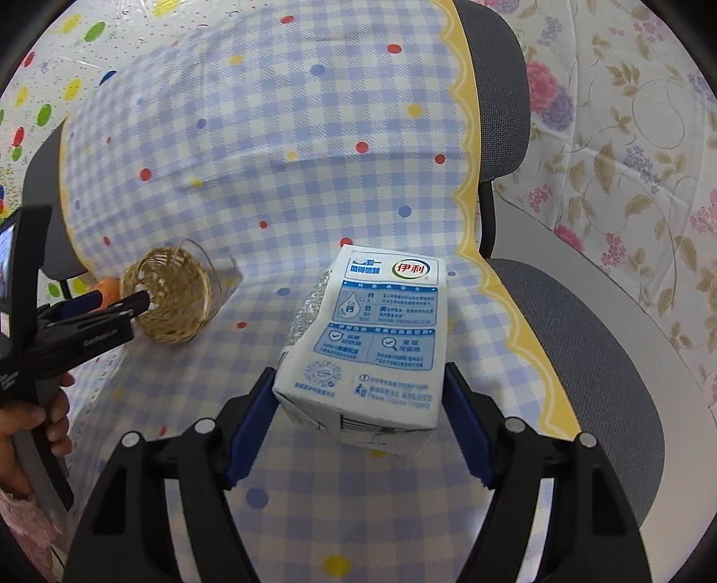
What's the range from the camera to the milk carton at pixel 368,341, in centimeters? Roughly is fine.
around 12 centimeters
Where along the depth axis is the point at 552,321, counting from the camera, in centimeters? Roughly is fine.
around 20 centimeters
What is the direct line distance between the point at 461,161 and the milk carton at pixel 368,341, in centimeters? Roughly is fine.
around 24 centimeters
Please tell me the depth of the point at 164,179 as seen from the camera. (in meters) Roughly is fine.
around 0.23 meters
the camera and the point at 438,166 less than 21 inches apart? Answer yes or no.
yes
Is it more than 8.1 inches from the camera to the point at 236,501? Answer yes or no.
no
